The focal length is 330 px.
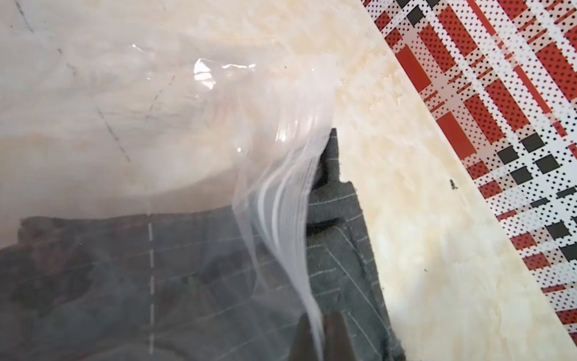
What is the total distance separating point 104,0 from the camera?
0.211m

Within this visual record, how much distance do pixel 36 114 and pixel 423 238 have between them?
0.284 m

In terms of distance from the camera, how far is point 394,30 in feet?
1.544

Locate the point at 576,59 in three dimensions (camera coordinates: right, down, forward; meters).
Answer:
(0.332, -0.129, 0.336)

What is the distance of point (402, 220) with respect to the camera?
0.287 metres

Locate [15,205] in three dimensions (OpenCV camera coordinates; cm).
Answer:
(-11.6, 0.9, 15.3)

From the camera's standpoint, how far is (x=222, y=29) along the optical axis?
10.12 inches

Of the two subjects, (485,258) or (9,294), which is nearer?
(9,294)

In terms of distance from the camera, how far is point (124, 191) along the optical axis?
177mm

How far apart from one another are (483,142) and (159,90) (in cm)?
42.2

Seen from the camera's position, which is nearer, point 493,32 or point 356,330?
point 356,330

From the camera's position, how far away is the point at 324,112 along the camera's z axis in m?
0.277

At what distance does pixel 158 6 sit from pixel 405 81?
11.33 inches

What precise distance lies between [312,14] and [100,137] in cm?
24.7

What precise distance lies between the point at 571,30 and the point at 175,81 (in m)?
0.423

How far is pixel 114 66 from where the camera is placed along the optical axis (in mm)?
199

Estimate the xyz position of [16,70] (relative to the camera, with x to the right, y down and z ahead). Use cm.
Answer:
(-13.5, -5.3, 17.2)

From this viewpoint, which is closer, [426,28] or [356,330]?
[356,330]

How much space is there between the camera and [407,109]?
14.49 inches

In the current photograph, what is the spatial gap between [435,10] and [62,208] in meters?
0.467

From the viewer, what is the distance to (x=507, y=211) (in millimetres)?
447

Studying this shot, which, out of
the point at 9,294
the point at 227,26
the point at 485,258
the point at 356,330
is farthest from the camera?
the point at 485,258

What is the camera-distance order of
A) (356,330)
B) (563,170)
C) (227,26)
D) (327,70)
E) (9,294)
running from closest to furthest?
(9,294) → (356,330) → (227,26) → (327,70) → (563,170)
